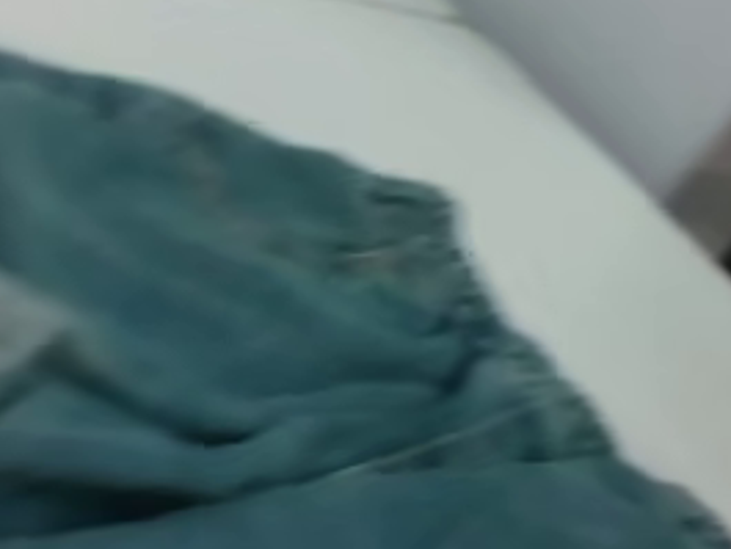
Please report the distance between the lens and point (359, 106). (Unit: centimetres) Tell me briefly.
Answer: Seen from the camera, point (359, 106) lies at a depth of 73.0 cm.
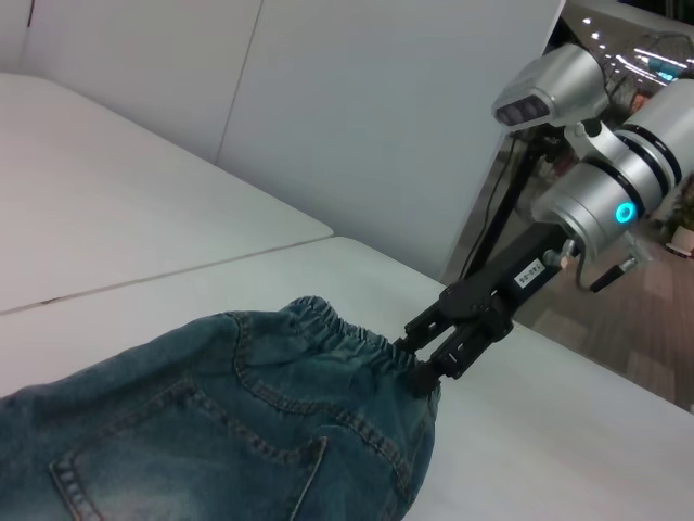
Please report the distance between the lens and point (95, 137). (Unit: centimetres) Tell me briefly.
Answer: Seen from the camera, point (95, 137) lies at a depth of 87.5 cm.
